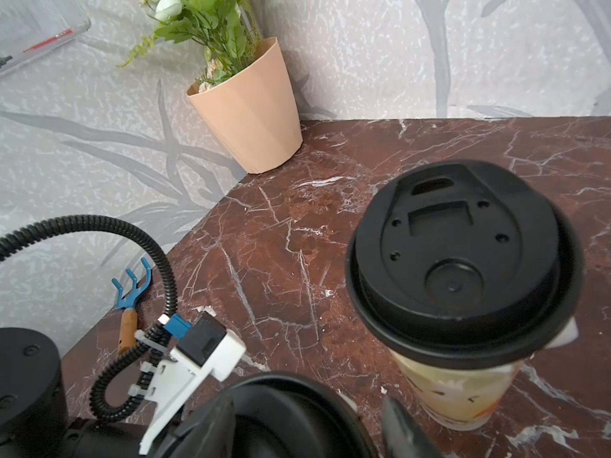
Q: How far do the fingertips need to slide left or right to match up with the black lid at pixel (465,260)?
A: Close to 5.8 cm to the right.
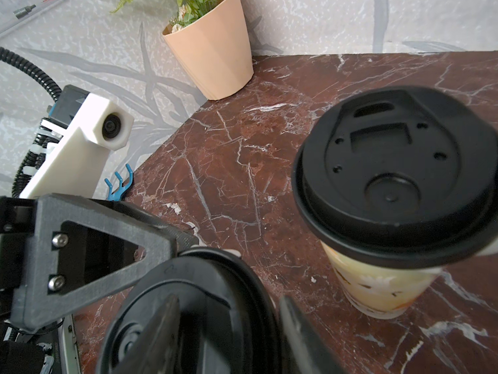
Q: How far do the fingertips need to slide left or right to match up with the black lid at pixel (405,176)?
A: Close to 7.4 cm to the right.
